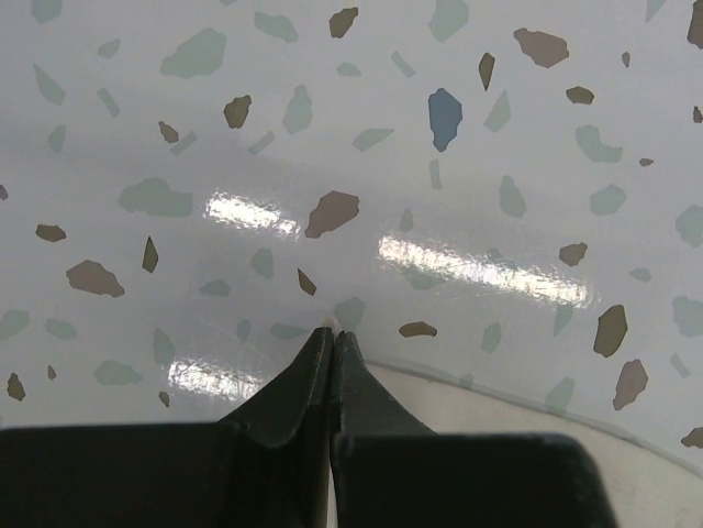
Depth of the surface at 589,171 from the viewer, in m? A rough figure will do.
Depth: 0.16 m.
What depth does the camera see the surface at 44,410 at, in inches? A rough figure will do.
Roughly 6 in.
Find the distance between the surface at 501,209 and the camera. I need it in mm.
About 158 mm.
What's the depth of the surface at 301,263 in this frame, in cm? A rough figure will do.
Close to 16 cm.
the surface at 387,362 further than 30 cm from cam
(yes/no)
no
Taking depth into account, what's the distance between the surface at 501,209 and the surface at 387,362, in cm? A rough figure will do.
Close to 7 cm.
